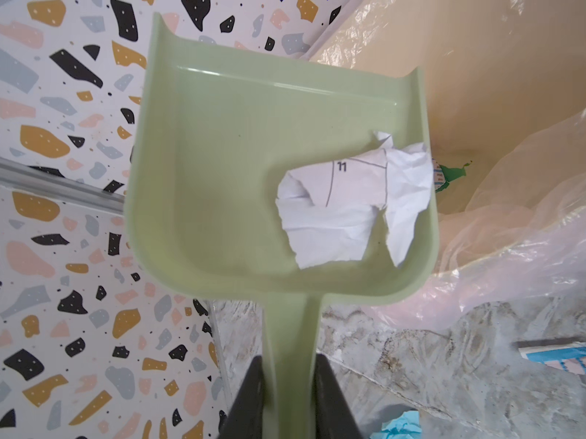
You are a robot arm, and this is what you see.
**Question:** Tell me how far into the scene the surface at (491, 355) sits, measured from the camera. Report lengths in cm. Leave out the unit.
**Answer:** 32

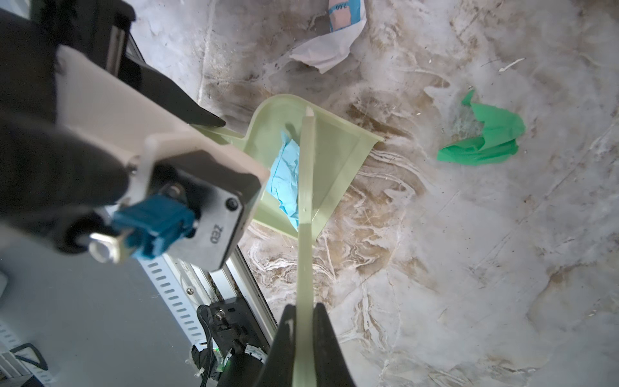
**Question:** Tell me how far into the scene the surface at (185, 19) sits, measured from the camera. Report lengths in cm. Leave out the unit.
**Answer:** 20

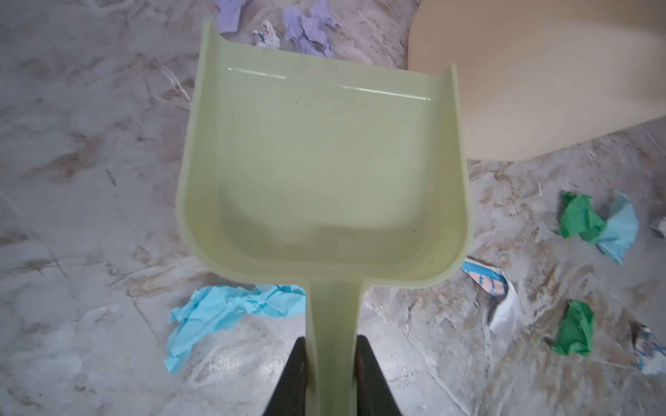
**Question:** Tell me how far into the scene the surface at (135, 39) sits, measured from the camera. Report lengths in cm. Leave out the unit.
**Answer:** 24

